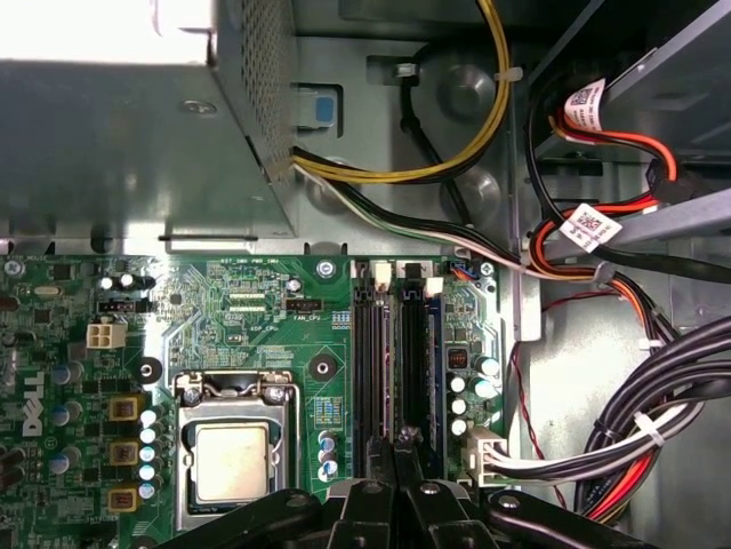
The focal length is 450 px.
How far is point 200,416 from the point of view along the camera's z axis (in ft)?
0.62

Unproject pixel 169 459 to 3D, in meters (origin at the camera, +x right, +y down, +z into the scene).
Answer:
(-0.082, 0.075, 0.188)

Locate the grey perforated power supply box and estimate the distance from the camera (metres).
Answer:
(138, 127), 0.081 metres

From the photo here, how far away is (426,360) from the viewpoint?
0.19 metres

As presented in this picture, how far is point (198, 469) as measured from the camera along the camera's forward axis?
7.33 inches

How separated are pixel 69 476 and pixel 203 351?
0.07 metres

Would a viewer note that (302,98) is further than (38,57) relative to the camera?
Yes

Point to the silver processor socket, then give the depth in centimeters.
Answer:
[234, 463], 18.7 centimeters

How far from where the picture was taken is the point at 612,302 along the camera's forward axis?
0.23 metres

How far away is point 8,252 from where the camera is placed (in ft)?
0.65

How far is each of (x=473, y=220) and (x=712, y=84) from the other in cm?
10.1

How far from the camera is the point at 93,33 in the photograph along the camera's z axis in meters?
0.06

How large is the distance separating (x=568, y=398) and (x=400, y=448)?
0.12 metres

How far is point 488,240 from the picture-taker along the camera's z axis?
0.20 metres

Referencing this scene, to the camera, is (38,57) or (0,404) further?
(0,404)

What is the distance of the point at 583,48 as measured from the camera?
0.563 feet

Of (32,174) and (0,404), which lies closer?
(32,174)

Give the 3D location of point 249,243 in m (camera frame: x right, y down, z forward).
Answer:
(-0.052, -0.016, 0.203)

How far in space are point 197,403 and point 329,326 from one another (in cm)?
6.4
